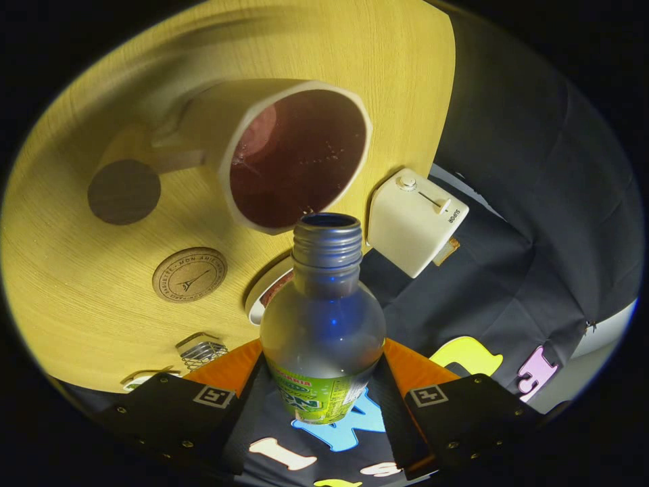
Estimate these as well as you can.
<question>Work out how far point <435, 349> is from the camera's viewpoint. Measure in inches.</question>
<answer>About 21.1 inches.</answer>
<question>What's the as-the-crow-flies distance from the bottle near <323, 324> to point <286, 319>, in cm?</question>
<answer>Approximately 1.7 centimetres.</answer>
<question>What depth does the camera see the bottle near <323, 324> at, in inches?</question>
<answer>The depth is 3.4 inches.</answer>
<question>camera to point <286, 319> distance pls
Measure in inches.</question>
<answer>It's roughly 3.5 inches from the lens.</answer>
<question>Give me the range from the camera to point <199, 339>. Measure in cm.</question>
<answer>Its depth is about 29.6 centimetres.</answer>
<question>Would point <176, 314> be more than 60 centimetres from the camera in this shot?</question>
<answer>no</answer>
